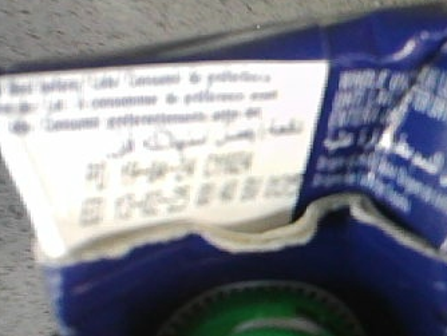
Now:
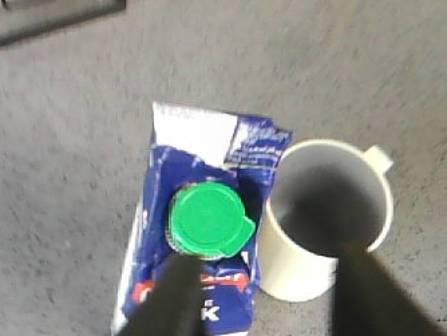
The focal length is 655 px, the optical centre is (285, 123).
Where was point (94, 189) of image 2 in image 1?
hidden
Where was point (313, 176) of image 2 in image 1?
out of view
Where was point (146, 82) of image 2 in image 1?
out of view
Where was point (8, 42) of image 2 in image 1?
out of view
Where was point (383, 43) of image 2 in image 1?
out of view
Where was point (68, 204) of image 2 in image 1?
hidden
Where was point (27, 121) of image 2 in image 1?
out of view
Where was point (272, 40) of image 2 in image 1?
out of view
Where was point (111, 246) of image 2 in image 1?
hidden
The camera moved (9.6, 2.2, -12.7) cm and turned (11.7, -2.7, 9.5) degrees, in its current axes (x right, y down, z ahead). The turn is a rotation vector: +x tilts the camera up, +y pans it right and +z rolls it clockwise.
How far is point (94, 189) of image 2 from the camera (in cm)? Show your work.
In image 1: hidden, so can't triangulate
Depth by eye ≈ 48.2 cm
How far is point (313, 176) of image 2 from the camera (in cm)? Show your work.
In image 1: out of view, so can't triangulate
Depth by eye ≈ 45.5 cm
